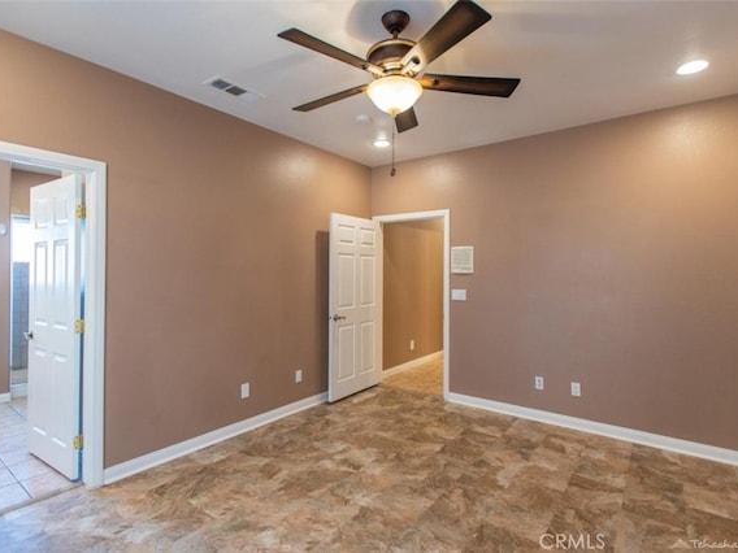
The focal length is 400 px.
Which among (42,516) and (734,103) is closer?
(42,516)

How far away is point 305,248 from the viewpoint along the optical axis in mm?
4366

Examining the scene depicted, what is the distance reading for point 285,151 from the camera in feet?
13.5

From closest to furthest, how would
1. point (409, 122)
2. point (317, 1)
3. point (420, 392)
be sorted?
point (317, 1)
point (409, 122)
point (420, 392)

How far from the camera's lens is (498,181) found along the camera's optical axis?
4326mm

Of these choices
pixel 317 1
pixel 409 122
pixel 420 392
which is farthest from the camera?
pixel 420 392

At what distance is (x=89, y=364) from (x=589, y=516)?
338cm

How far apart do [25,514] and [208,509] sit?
1083 mm

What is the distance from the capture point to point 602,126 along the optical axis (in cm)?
372

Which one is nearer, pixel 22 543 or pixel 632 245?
pixel 22 543

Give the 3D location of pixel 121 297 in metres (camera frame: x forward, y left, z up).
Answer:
(2.83, 1.78, -0.15)

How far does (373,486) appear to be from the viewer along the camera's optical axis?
2.78 meters

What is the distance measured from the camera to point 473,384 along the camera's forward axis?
14.6 ft

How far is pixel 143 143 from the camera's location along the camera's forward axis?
2952 millimetres

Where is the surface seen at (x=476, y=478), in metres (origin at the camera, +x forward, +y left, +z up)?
(2.89, -0.77, -1.45)

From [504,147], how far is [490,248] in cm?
108

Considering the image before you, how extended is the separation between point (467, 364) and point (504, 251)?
1321mm

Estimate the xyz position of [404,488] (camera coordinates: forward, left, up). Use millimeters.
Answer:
(2746, -243, -1460)

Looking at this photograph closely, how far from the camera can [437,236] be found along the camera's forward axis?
694 centimetres

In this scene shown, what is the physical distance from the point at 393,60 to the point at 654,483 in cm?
328

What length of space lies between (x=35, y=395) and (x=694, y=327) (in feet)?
17.4

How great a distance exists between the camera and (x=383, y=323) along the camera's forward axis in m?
5.67

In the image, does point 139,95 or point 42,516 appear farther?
point 139,95
